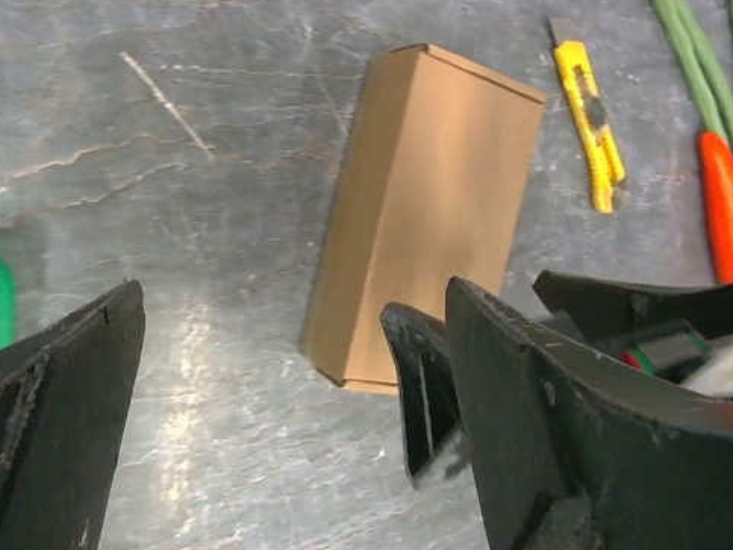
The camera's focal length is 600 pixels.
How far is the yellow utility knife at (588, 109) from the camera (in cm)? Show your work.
True span: about 14.5 cm
Opposite edges: (564, 18), (614, 207)
Span in the image = sqrt((614 - 564)^2 + (207 - 18)^2) = 196 px
Depth = focal length * true span / span in the image = 600 * 14.5 / 196 = 44.4 cm
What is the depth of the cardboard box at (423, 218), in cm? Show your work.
True span: about 18.0 cm
Opposite edges: (381, 391), (463, 59)
Span in the image = sqrt((463 - 381)^2 + (391 - 59)^2) = 342 px
Depth = focal length * true span / span in the image = 600 * 18.0 / 342 = 31.6 cm
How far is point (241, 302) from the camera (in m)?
0.33
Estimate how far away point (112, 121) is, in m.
0.29
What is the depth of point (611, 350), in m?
0.17
